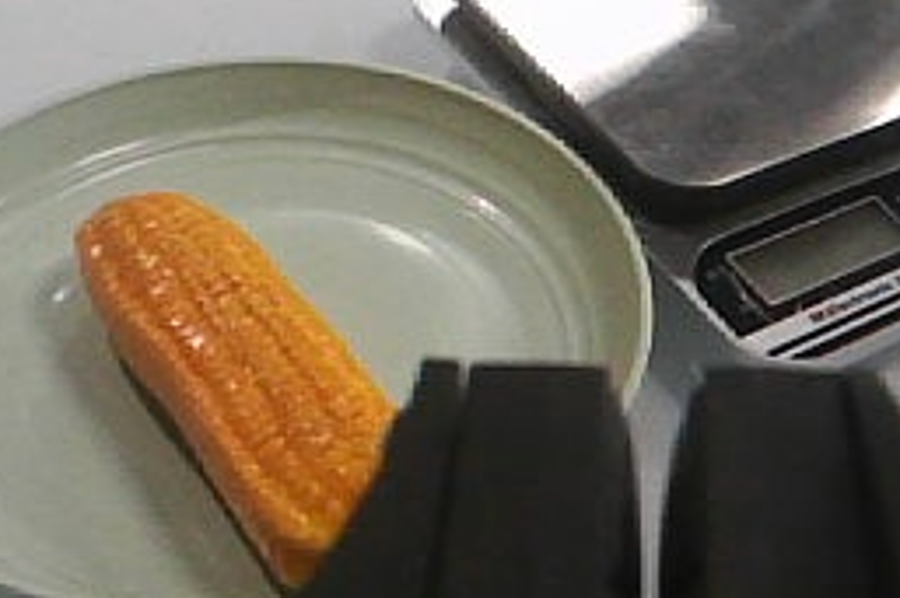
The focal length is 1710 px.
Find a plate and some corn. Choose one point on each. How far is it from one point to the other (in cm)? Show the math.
Plate: at (435, 225), depth ≈ 48.8 cm
Corn: at (281, 417), depth ≈ 37.7 cm
Gap in the image plane ≈ 3.8 cm
Depth gap = 48.8 - 37.7 = 11.1 cm
Total distance = sqrt(gap in the image plane^2 + depth gap^2) = sqrt(3.8^2 + 11.1^2) = 11.7 cm
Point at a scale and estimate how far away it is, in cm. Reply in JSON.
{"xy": [817, 148], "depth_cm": 48.6}
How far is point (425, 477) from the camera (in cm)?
9.7
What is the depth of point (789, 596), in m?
0.090
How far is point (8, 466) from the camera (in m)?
0.404
